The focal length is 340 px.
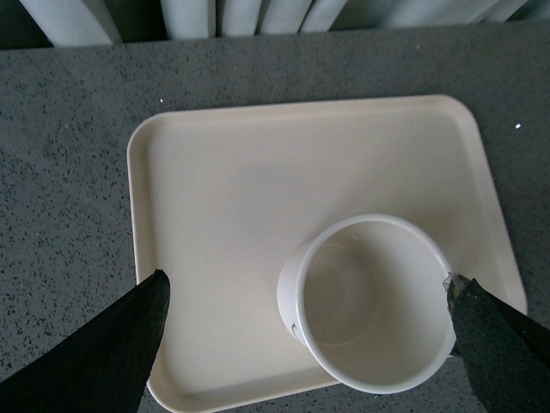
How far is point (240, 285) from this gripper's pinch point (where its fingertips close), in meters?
0.163

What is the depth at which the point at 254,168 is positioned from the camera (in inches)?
11.04

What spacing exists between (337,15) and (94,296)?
304 millimetres

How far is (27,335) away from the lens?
0.748 feet

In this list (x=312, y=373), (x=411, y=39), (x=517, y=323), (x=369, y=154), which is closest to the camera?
(x=517, y=323)

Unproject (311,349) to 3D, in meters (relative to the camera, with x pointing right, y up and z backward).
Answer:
(0.019, -0.069, -0.171)

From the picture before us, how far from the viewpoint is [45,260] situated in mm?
240

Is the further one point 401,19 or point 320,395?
point 401,19

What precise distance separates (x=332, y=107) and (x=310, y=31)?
85mm

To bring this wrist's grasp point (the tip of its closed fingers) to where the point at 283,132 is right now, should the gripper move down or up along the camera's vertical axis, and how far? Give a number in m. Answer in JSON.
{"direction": "up", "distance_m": 0.088}

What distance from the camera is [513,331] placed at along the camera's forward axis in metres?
0.075

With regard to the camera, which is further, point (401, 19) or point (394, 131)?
point (401, 19)

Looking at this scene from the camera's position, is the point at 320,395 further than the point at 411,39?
No

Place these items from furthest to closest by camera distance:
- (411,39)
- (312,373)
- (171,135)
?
(411,39), (171,135), (312,373)

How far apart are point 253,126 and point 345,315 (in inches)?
6.64

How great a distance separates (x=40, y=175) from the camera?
9.99 inches

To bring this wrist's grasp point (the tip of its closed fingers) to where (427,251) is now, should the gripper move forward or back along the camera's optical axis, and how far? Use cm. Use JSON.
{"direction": "forward", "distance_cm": 10.1}

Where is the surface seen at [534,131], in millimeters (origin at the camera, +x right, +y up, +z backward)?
(259, 80, -338)

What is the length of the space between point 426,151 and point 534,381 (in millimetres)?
269

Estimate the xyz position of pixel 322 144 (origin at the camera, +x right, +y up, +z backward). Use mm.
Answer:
(42, 57, -294)

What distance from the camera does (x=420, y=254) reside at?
209mm

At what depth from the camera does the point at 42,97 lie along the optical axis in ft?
0.880

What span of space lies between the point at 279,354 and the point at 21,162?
9.42 inches

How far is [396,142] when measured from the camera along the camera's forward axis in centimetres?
30.7

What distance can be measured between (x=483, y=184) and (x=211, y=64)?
0.266 m

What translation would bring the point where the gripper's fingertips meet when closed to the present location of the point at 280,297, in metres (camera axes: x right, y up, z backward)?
(-0.004, -0.042, -0.154)

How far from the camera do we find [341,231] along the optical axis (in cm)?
20.7
